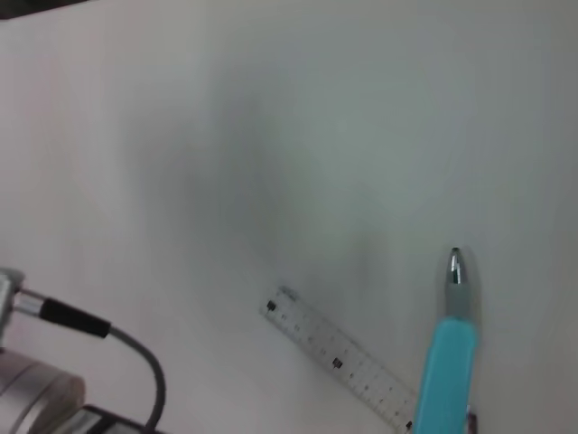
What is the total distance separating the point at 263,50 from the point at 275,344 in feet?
0.56

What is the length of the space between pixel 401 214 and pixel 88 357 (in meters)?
0.27

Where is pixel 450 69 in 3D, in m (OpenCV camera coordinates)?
(0.075, -0.067, 0.248)

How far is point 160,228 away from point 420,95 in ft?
0.60

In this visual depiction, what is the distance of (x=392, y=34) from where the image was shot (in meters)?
0.26

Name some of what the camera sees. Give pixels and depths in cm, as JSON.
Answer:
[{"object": "ruler", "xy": [343, 357], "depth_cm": 31.2}, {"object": "pen", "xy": [447, 361], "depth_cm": 24.9}]

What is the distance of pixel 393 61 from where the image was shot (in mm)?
258

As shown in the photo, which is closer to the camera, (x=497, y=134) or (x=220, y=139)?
(x=497, y=134)

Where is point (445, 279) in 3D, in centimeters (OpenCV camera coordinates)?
(8.0, 3.0, 27.3)

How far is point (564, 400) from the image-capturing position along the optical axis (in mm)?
263

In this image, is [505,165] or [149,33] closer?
[505,165]

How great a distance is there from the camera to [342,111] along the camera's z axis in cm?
27.6

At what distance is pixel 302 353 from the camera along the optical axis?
1.077 feet

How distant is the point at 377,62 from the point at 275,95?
0.06 metres

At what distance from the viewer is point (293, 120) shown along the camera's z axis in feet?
0.95

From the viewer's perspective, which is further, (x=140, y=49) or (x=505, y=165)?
(x=140, y=49)

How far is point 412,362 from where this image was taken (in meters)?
0.29

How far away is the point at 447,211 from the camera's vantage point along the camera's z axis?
0.27 m
